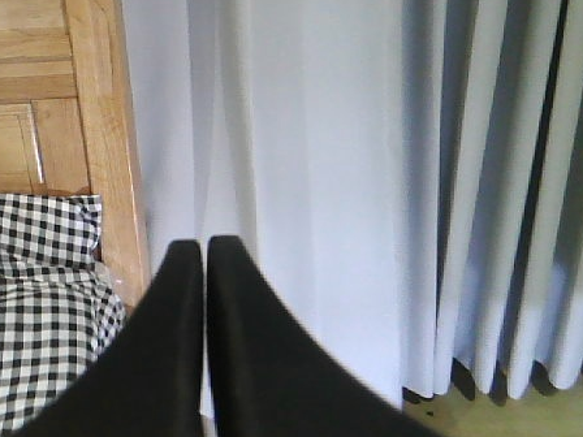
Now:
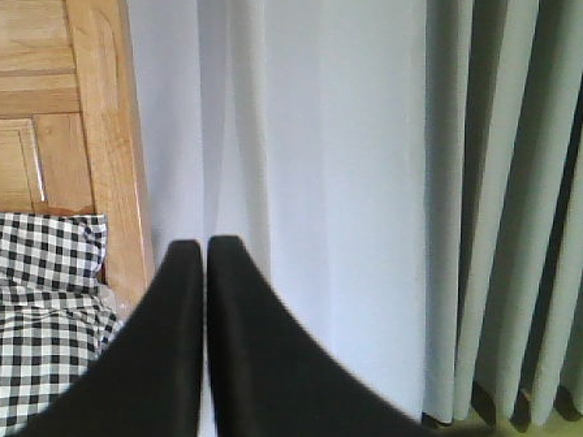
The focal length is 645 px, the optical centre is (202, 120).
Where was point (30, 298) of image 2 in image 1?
[30, 272]
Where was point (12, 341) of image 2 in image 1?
[14, 309]
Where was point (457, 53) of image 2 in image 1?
[433, 43]
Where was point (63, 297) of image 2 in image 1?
[61, 271]
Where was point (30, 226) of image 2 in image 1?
[30, 206]
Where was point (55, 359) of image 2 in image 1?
[55, 326]
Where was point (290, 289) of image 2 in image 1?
[276, 266]
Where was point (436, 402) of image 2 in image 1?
[417, 378]
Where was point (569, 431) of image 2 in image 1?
[545, 405]
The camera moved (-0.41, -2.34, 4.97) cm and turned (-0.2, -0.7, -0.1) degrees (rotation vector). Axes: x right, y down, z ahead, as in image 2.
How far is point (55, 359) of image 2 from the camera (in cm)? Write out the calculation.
In image 1: (55, 326)
Lens distortion: small
Without the rotation = (55, 326) rotated by (0.2, 0.7, 0.1) degrees = (63, 323)
Disparity in y = 323 - 359 = -36 px
Pixels from centre = 323 - 120 = 203 px
Depth = (focal length × move down - pixels from centre × move ahead) / disparity = (645 × (-2.34) - 203 × 4.97) / (-36) = (-1509.3 - 1008.91) / (-36) = -2518.21 / (-36) = 70.0 cm
